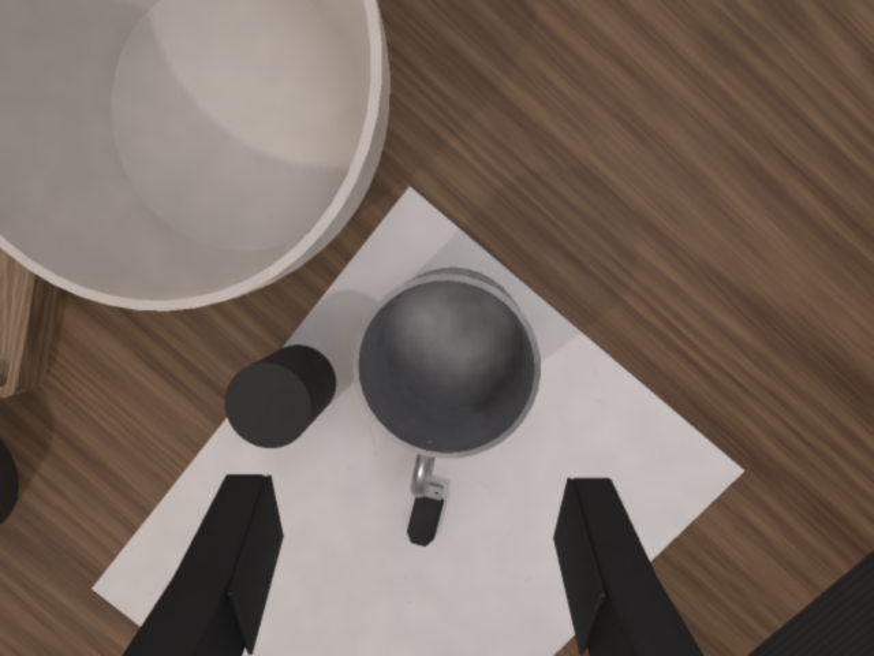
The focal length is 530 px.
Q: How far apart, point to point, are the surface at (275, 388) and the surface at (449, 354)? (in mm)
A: 106
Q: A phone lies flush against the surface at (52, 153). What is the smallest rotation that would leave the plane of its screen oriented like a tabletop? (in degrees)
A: 74
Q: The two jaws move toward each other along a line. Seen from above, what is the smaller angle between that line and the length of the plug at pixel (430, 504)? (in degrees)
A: 78
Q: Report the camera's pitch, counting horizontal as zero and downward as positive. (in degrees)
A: 80
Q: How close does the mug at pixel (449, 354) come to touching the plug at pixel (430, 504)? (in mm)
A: 26
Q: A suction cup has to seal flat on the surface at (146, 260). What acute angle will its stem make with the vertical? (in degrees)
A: 75
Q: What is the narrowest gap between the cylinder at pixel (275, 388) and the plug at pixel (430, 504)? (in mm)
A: 79
